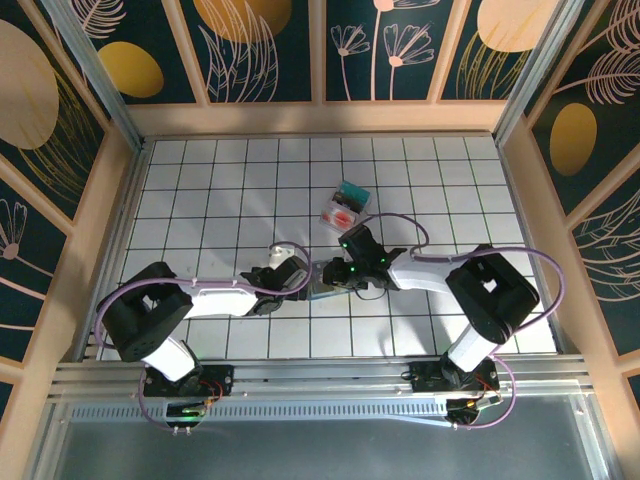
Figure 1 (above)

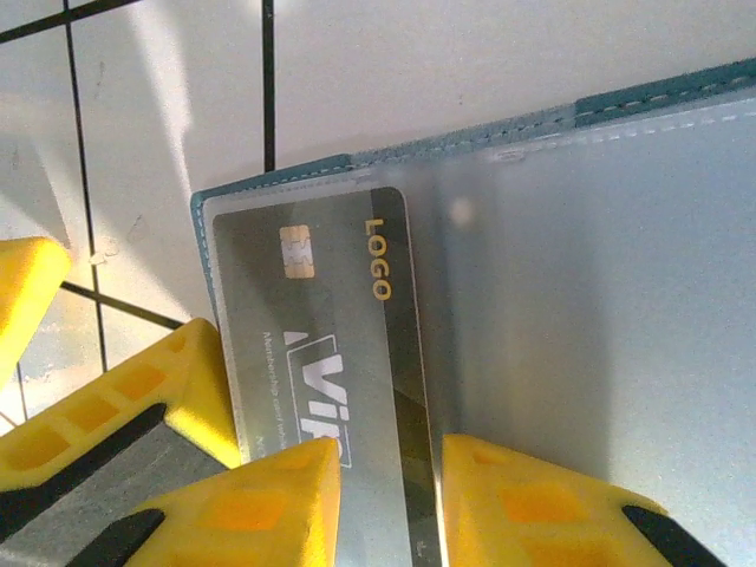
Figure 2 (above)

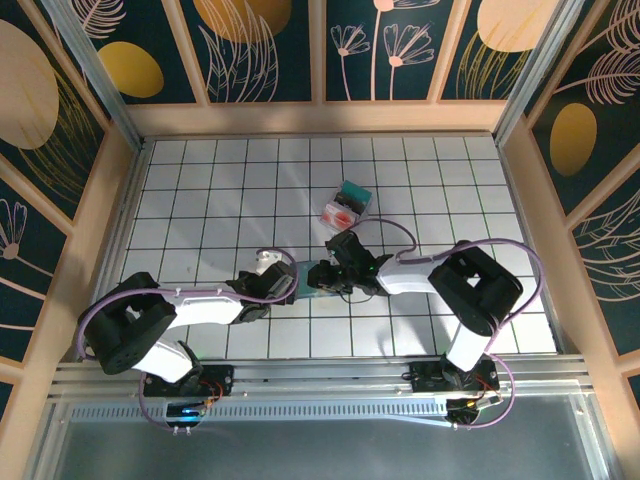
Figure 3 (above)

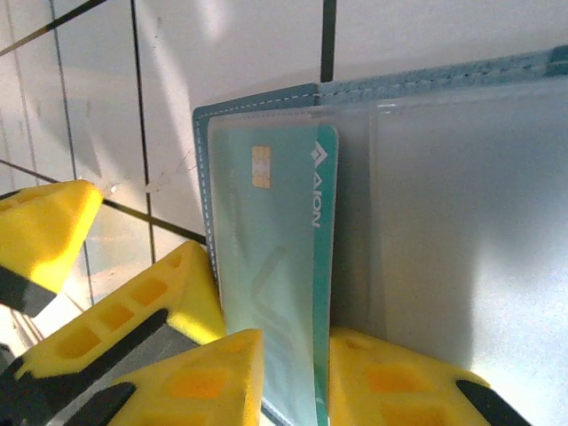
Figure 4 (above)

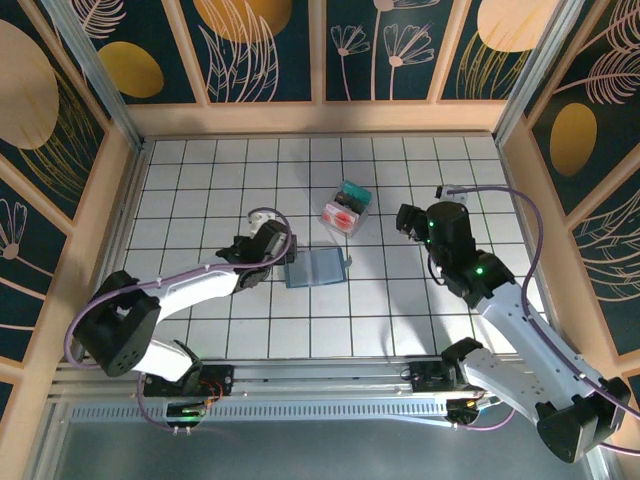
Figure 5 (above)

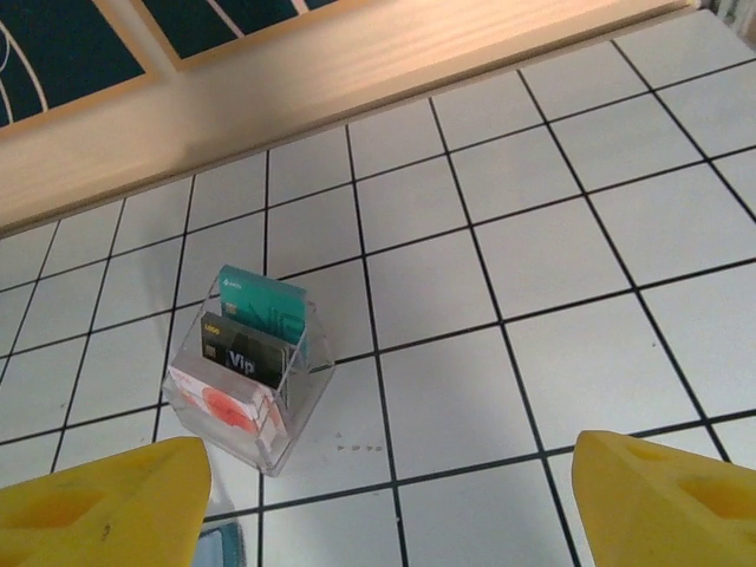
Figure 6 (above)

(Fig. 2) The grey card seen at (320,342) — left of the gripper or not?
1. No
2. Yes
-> 2
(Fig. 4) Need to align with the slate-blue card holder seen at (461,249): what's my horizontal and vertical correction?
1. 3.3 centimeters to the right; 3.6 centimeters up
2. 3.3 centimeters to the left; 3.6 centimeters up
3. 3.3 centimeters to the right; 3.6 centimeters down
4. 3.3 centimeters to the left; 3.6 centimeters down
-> 1
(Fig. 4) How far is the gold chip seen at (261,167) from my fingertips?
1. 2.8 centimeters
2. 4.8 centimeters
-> 2
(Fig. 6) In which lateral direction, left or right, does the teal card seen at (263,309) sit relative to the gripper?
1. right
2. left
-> 2
